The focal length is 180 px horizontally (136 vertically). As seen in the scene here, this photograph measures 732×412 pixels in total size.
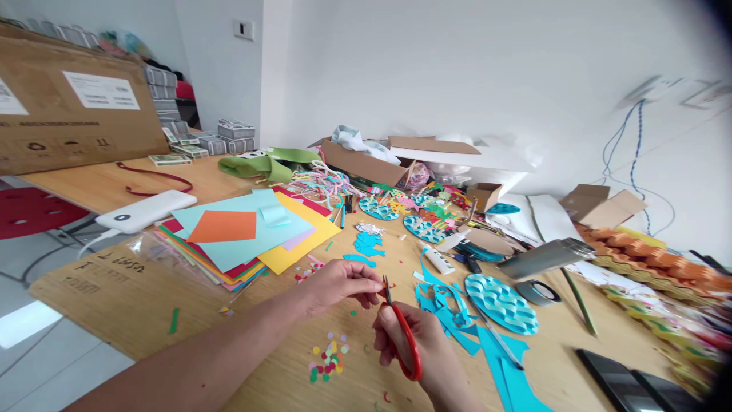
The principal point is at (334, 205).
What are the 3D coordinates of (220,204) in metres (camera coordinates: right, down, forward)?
(-0.279, -0.003, 0.439)

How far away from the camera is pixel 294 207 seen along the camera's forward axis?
18.88 inches

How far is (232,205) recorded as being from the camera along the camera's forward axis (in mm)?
439

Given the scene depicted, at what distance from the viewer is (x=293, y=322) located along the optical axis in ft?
0.68

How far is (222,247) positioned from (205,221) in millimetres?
101

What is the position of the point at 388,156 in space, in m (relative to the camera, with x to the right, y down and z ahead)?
(0.191, -0.228, 0.627)

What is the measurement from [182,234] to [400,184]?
2.461ft

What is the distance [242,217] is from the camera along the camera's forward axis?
0.41 meters

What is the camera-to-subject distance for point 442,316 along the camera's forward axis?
33.0cm

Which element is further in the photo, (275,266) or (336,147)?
(336,147)

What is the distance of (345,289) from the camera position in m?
0.21

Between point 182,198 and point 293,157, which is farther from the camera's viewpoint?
point 293,157

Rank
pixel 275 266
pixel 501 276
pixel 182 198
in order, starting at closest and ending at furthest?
pixel 275 266 → pixel 182 198 → pixel 501 276

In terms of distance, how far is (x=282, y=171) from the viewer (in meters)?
0.45

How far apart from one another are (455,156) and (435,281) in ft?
1.97

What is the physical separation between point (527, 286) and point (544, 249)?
12.8 cm

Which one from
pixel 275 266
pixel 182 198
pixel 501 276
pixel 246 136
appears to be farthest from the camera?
pixel 246 136

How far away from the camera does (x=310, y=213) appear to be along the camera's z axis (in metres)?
0.48

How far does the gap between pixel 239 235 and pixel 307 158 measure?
0.40m

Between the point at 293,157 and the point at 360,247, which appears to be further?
the point at 293,157

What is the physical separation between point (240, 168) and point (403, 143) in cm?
64.2

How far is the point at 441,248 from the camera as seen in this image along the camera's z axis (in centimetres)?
50.1

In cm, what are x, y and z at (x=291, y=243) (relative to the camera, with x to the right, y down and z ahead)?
(-9.0, 10.9, 38.2)
